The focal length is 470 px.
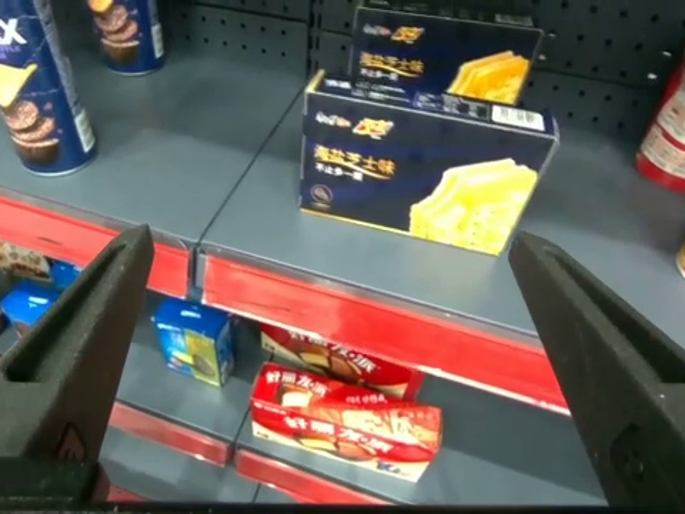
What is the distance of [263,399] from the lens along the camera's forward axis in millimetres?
594

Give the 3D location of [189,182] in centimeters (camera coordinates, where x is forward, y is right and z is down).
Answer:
(39.9, -13.4, -6.5)

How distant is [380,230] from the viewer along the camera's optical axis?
0.39 metres

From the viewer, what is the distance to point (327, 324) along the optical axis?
0.35 meters

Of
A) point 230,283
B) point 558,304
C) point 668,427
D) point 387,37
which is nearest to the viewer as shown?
point 668,427

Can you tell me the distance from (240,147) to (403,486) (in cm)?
51.0

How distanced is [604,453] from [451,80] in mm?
448

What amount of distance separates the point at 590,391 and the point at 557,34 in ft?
1.60

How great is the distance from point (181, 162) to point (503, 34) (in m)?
0.32

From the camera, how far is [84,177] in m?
0.39

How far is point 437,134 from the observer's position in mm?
330

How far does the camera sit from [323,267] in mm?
351

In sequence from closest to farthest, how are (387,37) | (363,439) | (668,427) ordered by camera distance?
1. (668,427)
2. (387,37)
3. (363,439)

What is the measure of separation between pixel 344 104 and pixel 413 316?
0.510 feet

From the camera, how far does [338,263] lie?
35.7 cm

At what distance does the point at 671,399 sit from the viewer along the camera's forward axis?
77 mm

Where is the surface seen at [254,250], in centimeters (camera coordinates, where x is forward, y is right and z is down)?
(35.5, -6.7, -0.5)

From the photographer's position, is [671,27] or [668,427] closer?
[668,427]

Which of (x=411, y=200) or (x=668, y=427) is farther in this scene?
(x=411, y=200)

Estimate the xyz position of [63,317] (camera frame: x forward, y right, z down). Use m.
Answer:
(0.084, -0.053, 0.012)

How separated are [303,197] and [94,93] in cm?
28.2

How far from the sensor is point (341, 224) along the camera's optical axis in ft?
1.26

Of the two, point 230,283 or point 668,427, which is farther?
point 230,283
